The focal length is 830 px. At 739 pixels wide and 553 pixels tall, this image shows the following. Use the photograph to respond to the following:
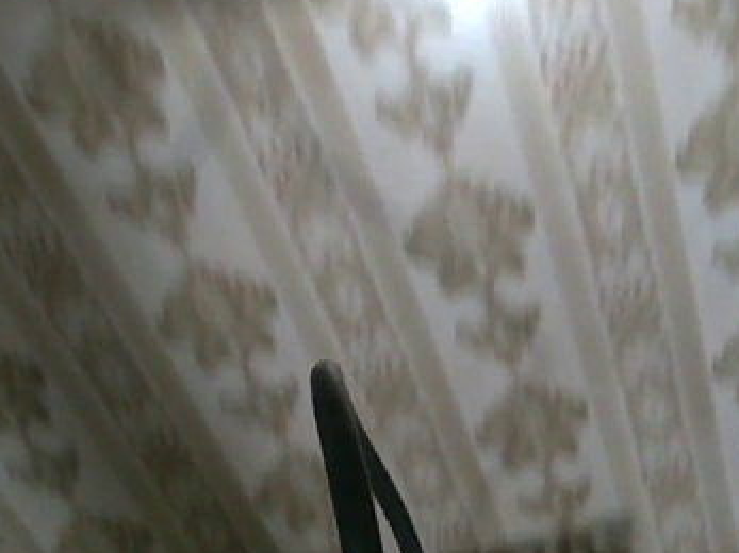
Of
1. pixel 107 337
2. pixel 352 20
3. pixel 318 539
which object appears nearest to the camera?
pixel 352 20

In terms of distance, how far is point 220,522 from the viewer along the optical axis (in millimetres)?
520

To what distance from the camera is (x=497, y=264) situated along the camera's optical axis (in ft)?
1.437

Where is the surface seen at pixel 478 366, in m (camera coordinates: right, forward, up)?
(0.061, 0.469, -0.051)

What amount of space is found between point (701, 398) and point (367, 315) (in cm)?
20.4

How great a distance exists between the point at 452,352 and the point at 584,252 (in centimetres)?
9.0

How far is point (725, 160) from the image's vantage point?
0.413 metres

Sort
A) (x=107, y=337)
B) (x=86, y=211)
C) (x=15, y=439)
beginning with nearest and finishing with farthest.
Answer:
1. (x=86, y=211)
2. (x=107, y=337)
3. (x=15, y=439)

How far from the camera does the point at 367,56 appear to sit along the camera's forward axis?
383mm

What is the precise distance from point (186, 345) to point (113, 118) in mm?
131

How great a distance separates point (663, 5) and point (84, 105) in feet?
0.886

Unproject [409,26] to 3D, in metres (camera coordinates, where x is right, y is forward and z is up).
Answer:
(0.018, 0.377, 0.113)

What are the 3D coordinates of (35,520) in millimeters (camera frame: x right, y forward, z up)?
(-210, 514, -153)

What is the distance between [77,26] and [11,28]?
30mm

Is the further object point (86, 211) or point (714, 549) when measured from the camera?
point (714, 549)

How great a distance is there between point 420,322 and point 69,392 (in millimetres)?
203

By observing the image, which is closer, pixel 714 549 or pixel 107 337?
pixel 107 337

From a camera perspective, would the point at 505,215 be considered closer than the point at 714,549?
Yes

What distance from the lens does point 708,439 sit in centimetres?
50.0

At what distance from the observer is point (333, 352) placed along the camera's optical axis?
461 millimetres

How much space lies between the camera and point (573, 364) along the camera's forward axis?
18.50 inches

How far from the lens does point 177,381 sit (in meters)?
0.467

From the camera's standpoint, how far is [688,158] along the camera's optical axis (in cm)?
41.2
